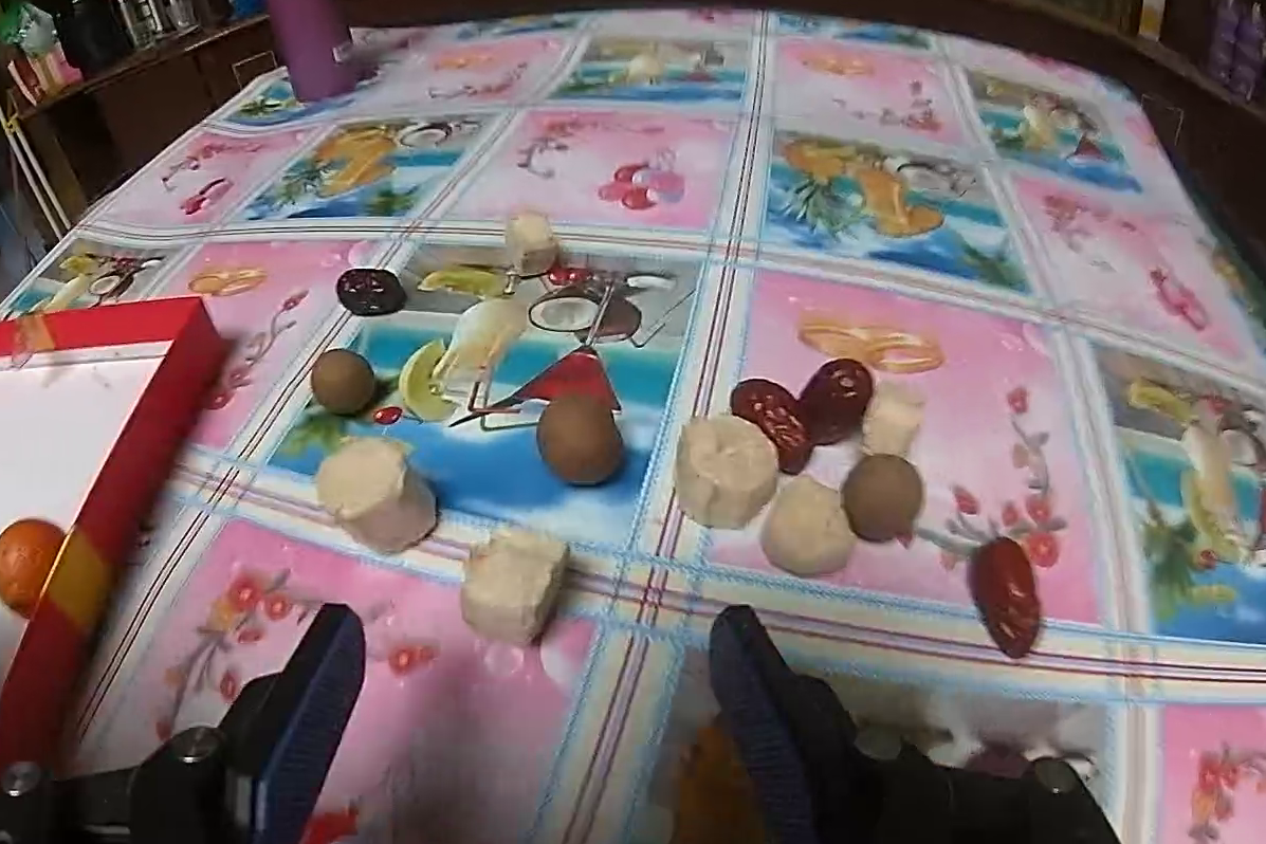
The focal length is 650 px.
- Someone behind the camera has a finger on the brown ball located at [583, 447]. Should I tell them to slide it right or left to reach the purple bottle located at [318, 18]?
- left
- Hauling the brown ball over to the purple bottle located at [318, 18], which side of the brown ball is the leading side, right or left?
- left
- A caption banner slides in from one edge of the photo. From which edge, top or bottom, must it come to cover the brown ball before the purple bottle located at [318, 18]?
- bottom
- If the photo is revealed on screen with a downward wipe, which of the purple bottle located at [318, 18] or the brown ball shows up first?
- the purple bottle
